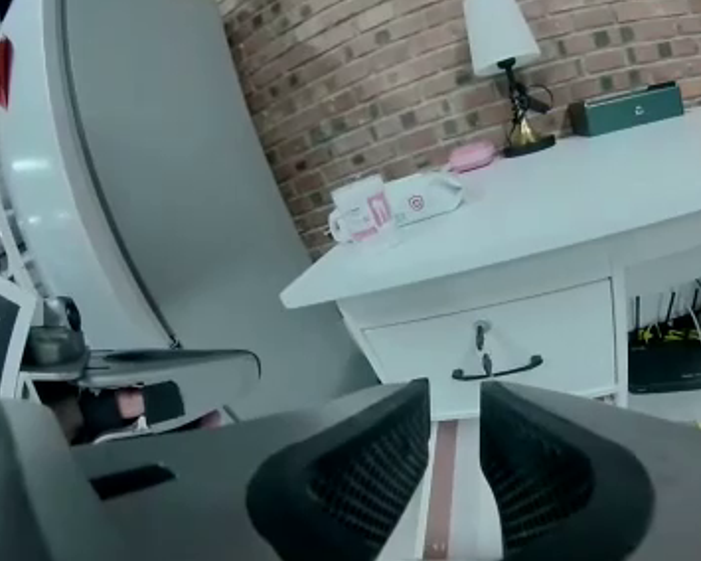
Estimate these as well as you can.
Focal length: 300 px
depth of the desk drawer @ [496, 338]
It's roughly 34.1 centimetres from the lens.
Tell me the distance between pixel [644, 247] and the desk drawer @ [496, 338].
approx 20.8 centimetres
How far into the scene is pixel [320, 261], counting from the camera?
Its depth is about 42.3 centimetres.
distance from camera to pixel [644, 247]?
21.7 centimetres or so.
